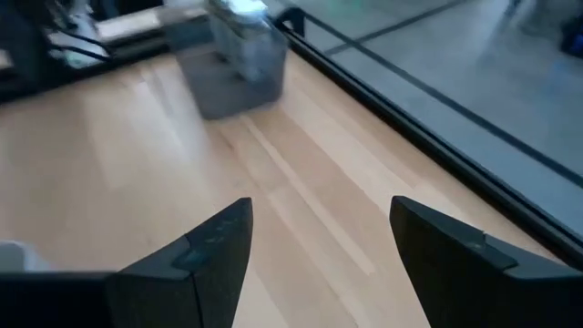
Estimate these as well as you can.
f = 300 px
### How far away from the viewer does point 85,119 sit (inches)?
16.2 in

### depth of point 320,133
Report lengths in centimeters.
39.4 cm

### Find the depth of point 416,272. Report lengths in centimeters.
8.6 cm

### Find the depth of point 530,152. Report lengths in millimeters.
1538 mm

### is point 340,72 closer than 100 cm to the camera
yep

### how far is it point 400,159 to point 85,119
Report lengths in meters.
0.430 m

